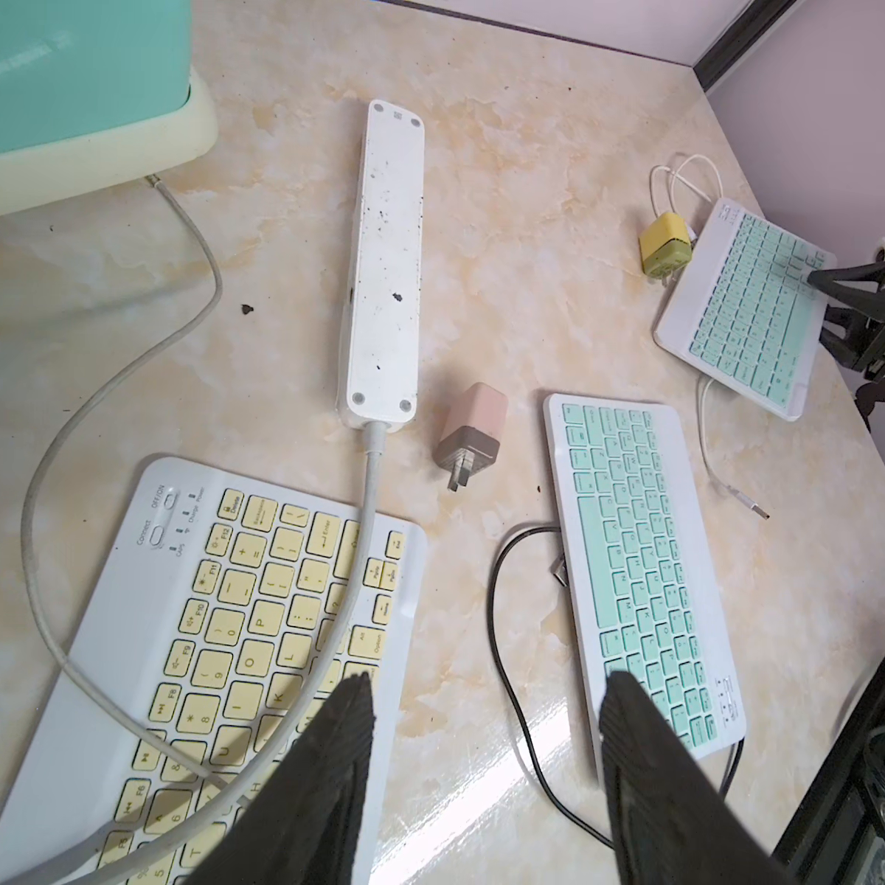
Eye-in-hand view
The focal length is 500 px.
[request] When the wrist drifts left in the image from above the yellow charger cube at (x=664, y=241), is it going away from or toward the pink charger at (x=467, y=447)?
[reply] toward
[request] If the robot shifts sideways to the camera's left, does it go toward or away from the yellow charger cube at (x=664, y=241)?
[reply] away from
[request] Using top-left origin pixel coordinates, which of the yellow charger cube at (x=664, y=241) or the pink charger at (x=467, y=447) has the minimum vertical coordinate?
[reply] the yellow charger cube
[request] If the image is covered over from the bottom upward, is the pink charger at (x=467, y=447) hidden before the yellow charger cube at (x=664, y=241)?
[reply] yes
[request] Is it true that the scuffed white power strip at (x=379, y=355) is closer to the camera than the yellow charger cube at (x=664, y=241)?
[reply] yes
